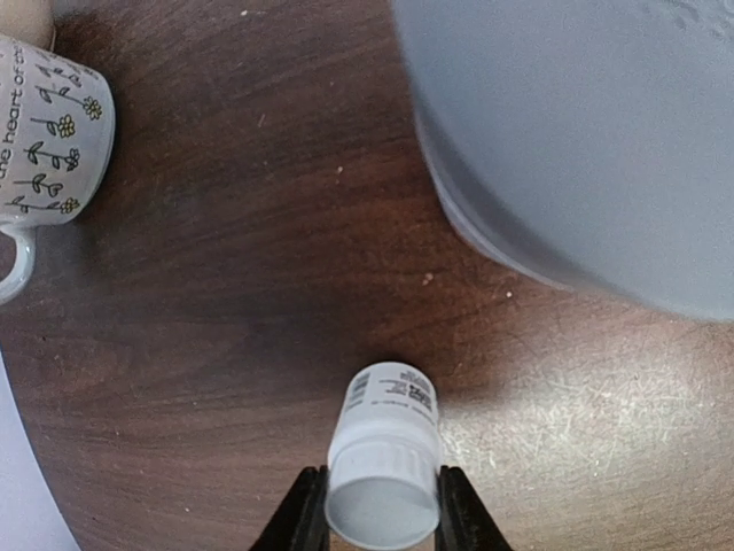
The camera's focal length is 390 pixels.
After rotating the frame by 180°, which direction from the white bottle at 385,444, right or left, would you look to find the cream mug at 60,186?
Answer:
Right.
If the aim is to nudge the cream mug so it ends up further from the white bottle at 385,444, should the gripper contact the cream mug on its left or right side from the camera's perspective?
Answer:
Right.
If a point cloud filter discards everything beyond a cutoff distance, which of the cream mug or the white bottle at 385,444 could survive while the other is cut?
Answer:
The white bottle.
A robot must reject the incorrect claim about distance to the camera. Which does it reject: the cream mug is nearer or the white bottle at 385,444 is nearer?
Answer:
The cream mug is nearer.
